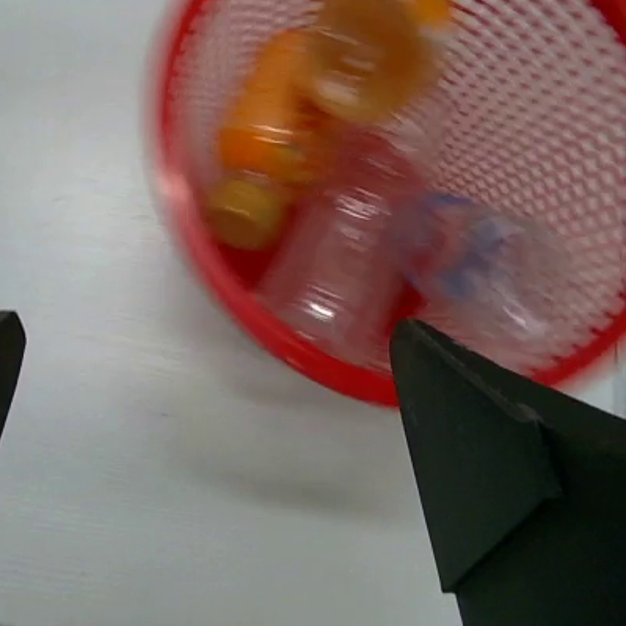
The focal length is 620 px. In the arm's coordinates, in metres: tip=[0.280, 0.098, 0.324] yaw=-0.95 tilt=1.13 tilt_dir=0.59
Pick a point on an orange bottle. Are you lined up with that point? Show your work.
Orange bottle: at (273, 141)
Going straight down, the gripper lands at: (190, 390)
Gap right in the picture ≈ 0.036 m
Gap up in the picture ≈ 0.114 m
Picture right, in the arm's axes = (cos(yaw), sin(yaw)) = (cos(-0.95), sin(-0.95)) = (0.582, -0.813)
Picture up, in the arm's axes = (-sin(yaw), cos(yaw)) = (0.813, 0.582)
Move = gap right * picture right + gap up * picture up = 0.036 * (0.582, -0.813) + 0.114 * (0.813, 0.582) = (0.114, 0.037) m
Goal = tip + move = (0.280, 0.098) + (0.114, 0.037) = (0.394, 0.135) m
Length of the move = sqrt(0.114^2 + 0.037^2) = 0.120 m
Lined up (within 0.02 m)? 0.120 >= 0.02, so no
